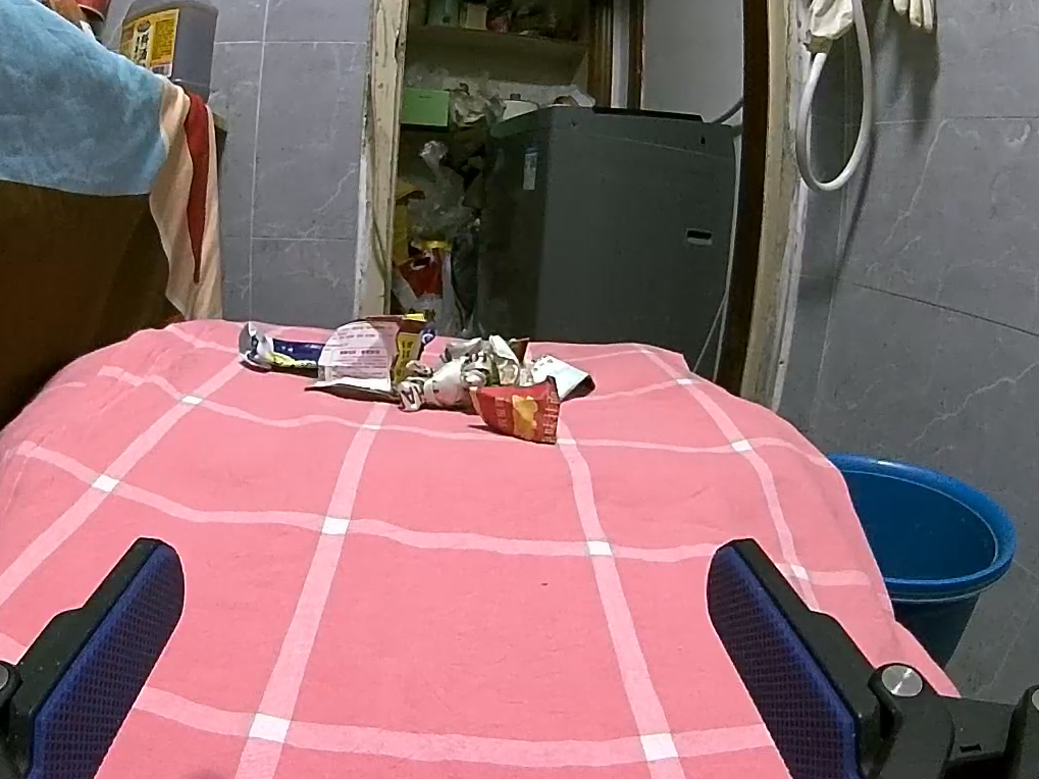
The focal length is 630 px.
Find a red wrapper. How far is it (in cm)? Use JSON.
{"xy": [523, 411], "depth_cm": 33.5}
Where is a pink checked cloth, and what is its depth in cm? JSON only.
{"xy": [444, 738], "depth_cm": 14.7}
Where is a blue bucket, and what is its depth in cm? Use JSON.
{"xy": [942, 540], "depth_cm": 43.5}
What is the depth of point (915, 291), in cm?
78.4
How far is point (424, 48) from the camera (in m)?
2.01
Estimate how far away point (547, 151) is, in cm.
125.9
